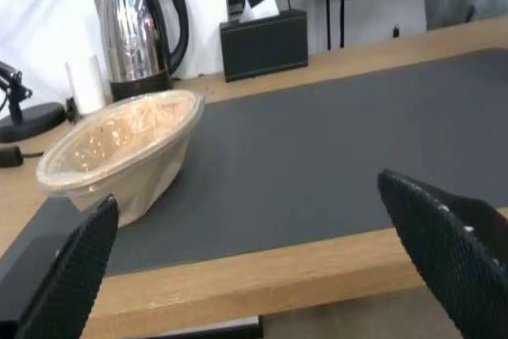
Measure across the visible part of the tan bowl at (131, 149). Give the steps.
Physical size ≈ 12.5 cm
Opposite edges: (92, 115), (170, 184)
Apparent size = √((170 − 92)² + (184 − 115)²) = 104 px
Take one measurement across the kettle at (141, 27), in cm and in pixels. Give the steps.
Physical size ≈ 20.1 cm
Opposite edges: (100, 32), (187, 22)
Apparent size = √((187 − 100)² + (32 − 22)²) = 88 px
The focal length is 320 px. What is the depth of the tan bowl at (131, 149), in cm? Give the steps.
Distance from the camera = focal length × physical size / apparent size = 320 × 12.5 / 104 = 38.5 cm
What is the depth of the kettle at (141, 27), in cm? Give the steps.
Distance from the camera = focal length × physical size / apparent size = 320 × 20.1 / 88 = 73.1 cm
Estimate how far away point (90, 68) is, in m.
0.68
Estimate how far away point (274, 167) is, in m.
0.36
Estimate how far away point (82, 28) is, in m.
0.83
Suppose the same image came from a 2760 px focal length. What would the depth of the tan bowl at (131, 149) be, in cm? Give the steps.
Distance from the camera = focal length × physical size / apparent size = 2760 × 12.5 / 104 = 331.7 cm
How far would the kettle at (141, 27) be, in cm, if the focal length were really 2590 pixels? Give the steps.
Distance from the camera = focal length × physical size / apparent size = 2590 × 20.1 / 88 = 591.6 cm
